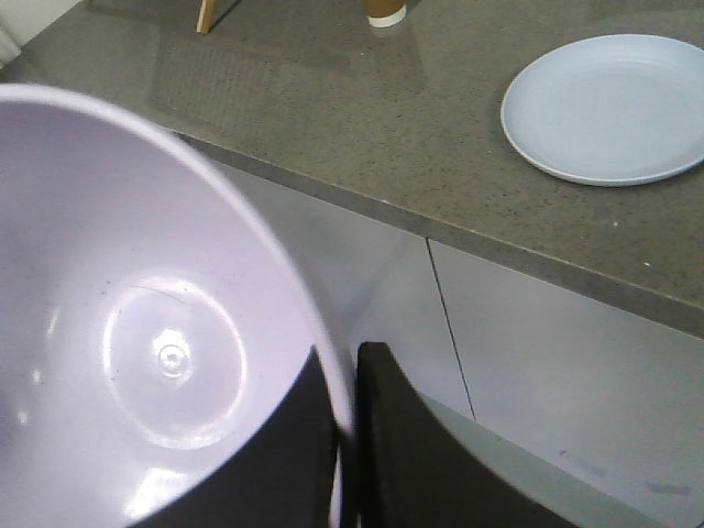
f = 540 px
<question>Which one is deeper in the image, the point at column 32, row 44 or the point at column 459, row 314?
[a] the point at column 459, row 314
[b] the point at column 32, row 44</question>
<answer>[b]</answer>
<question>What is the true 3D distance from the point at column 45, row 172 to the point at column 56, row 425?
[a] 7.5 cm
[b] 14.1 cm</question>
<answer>[a]</answer>
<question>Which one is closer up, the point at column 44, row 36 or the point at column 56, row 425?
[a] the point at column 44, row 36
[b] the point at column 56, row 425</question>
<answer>[b]</answer>
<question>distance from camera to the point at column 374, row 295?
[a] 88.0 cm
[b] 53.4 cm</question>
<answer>[a]</answer>
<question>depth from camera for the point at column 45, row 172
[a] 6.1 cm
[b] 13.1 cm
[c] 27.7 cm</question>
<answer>[b]</answer>
